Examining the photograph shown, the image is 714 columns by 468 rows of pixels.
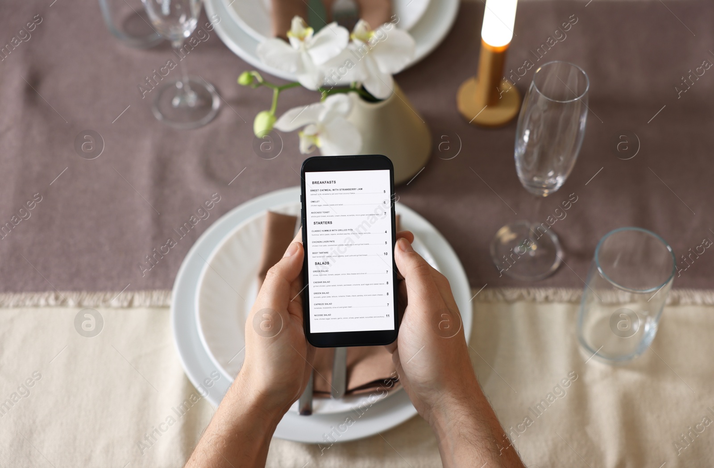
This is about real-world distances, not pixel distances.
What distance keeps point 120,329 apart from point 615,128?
76cm

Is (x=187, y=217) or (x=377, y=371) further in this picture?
(x=187, y=217)

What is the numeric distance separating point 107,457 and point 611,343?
0.61m

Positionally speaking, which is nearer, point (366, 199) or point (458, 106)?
point (366, 199)

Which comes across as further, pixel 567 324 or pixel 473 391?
pixel 567 324

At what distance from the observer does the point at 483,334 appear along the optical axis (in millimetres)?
672

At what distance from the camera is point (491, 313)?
688 mm

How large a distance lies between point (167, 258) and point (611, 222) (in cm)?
62

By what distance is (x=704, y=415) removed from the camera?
62 cm

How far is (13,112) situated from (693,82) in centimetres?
108

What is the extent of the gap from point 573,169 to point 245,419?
22.6 inches

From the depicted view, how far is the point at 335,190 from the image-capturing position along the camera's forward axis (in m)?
0.56

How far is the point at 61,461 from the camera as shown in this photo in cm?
62

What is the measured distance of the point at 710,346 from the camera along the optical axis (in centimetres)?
66

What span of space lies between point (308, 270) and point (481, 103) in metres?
0.43

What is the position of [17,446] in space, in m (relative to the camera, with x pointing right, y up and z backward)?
(-0.40, -0.25, -0.63)

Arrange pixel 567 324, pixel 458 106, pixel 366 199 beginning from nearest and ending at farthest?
pixel 366 199 < pixel 567 324 < pixel 458 106

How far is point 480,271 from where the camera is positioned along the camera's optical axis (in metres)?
0.72

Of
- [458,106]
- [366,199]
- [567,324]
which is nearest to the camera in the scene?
[366,199]

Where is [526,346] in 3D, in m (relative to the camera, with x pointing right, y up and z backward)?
(0.21, -0.14, -0.66)

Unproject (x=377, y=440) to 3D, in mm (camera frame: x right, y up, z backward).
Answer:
(24, -235, -613)

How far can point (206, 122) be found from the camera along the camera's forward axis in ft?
2.79

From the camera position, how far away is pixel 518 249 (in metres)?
0.74
